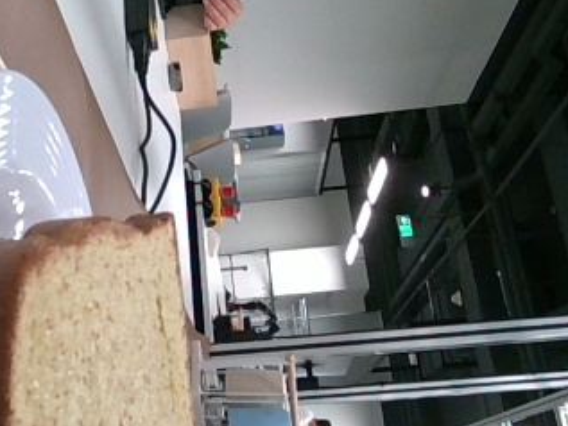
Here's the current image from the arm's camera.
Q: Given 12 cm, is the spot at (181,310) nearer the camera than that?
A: no
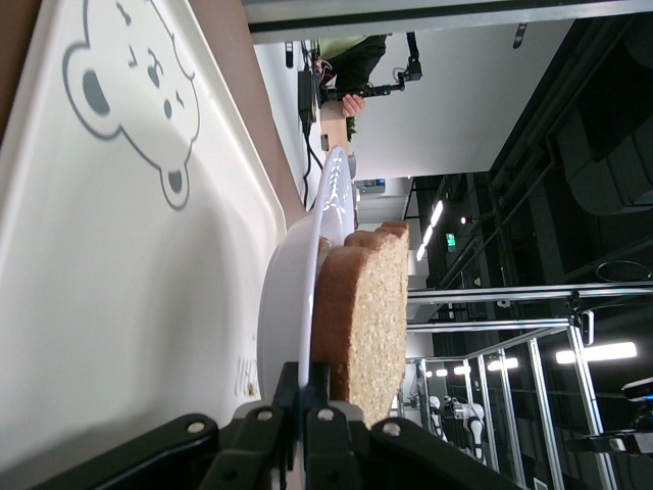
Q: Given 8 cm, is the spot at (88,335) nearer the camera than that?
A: no
